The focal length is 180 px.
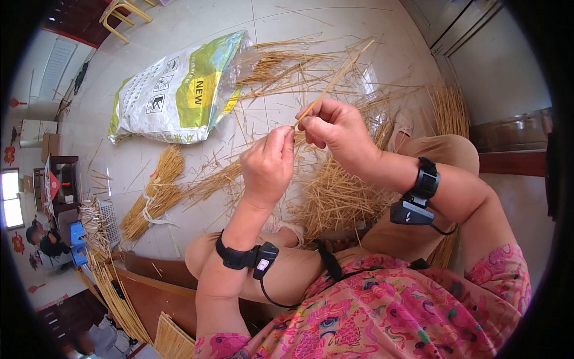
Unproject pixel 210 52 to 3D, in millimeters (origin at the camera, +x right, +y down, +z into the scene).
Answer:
(-298, -518, 613)

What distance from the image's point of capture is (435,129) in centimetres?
54.9

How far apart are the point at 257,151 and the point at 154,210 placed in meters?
0.80

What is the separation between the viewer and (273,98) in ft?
2.32

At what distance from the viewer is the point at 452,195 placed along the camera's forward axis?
0.17m

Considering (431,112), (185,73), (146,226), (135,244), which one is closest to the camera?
(431,112)

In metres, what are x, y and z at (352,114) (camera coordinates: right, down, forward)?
(0.093, -0.077, 0.216)

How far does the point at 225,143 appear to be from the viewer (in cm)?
75.1

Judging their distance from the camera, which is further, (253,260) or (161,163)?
(161,163)

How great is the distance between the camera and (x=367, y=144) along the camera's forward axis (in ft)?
0.69

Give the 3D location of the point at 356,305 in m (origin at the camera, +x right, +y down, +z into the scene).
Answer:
(0.103, 0.178, 0.188)

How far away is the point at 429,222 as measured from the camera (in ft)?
0.65

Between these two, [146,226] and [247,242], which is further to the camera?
[146,226]

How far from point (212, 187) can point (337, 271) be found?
0.61 metres

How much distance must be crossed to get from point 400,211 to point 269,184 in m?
0.19

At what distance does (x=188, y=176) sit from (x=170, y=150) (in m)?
0.15

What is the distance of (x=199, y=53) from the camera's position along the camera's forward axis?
0.63 metres

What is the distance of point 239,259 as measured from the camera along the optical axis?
268mm

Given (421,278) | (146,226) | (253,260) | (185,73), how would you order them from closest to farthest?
(421,278) < (253,260) < (185,73) < (146,226)

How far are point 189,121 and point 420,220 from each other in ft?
2.63

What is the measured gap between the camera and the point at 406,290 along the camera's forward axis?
0.17 metres

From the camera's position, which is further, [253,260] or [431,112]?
[431,112]

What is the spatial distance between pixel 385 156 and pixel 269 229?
0.55m
